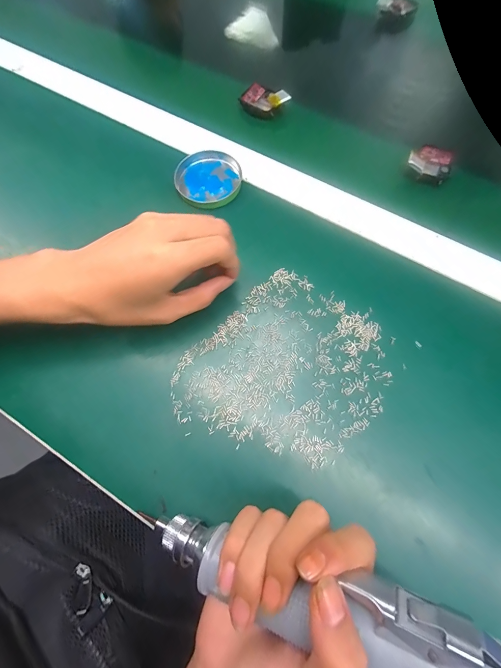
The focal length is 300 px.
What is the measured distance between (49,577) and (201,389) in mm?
199

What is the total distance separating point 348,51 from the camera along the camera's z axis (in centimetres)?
59.1

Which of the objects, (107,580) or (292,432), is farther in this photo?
(107,580)

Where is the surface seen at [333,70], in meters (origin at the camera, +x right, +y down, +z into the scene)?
(0.174, -0.552, 0.635)

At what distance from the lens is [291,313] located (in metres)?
0.264

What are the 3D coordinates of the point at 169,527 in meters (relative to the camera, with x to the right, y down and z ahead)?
(-0.050, 0.120, 0.188)

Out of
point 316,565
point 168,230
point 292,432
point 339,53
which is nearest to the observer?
point 316,565

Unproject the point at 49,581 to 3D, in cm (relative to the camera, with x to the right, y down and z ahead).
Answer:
(-16.4, 20.2, 24.7)

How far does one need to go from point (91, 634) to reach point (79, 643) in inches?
0.48

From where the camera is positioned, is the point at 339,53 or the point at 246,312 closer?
the point at 246,312

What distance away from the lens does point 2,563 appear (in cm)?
24.5

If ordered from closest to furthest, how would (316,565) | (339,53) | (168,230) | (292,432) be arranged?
(316,565)
(168,230)
(292,432)
(339,53)

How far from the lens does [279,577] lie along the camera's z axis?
14.5 centimetres

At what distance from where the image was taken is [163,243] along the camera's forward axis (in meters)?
0.190

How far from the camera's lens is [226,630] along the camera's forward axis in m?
0.171

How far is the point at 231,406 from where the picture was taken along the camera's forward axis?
240 millimetres

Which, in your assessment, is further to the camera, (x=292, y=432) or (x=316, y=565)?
(x=292, y=432)

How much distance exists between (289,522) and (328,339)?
0.141m

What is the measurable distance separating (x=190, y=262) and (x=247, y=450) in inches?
5.61

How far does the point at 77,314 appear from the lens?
21.2 cm

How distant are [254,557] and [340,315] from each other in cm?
18.5

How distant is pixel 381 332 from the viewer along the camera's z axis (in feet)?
0.845

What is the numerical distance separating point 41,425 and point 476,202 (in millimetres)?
981
